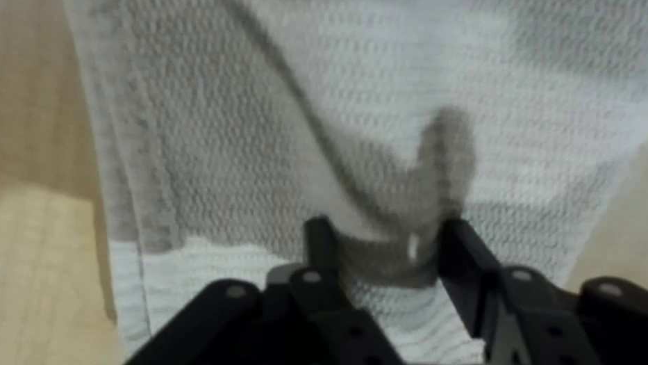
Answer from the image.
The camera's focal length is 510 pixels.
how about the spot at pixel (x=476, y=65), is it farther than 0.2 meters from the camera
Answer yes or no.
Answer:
no
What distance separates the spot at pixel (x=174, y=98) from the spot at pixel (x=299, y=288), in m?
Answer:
Around 0.072 meters, point to point.
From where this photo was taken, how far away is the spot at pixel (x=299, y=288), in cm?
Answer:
Maybe 12.2 centimeters.
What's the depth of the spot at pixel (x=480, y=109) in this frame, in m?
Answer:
0.162 meters from the camera.
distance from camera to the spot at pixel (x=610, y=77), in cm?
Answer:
16.0 centimeters or so.
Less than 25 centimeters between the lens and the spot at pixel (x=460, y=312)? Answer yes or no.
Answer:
yes
